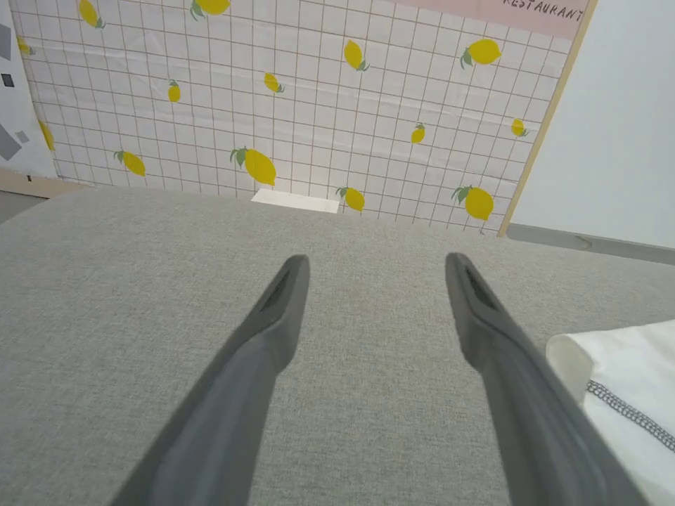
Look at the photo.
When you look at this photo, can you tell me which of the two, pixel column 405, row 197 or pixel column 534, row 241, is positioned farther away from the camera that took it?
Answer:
Pixel column 534, row 241
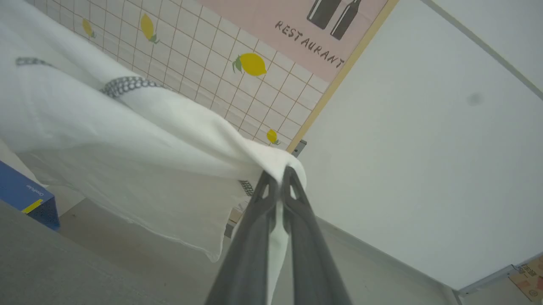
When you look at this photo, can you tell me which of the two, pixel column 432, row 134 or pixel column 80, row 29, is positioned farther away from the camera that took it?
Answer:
Pixel column 432, row 134
